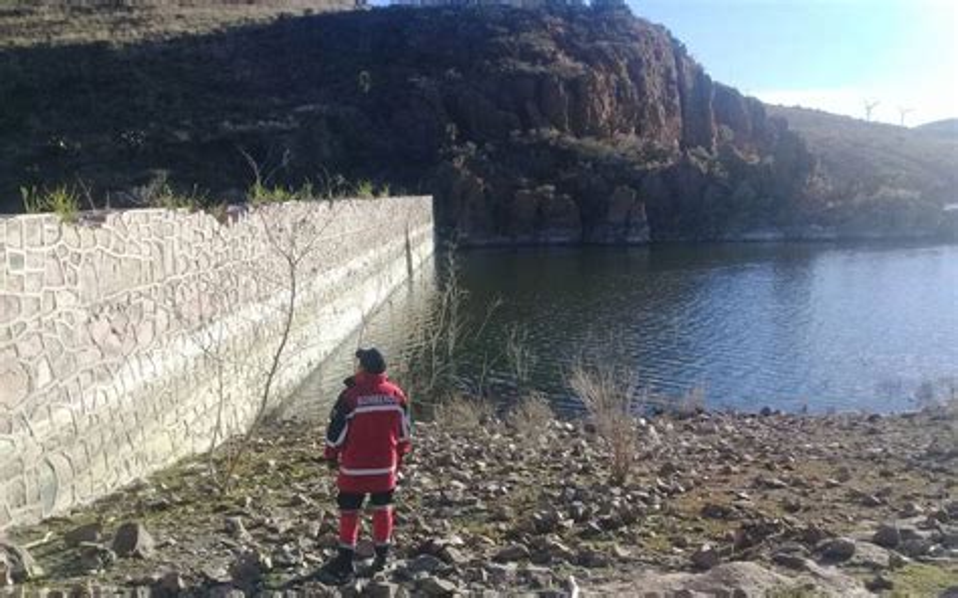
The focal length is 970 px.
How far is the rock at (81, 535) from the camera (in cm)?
754.7
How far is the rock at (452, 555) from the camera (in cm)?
741.0
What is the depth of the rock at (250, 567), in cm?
703.5
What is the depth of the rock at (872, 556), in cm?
714.8
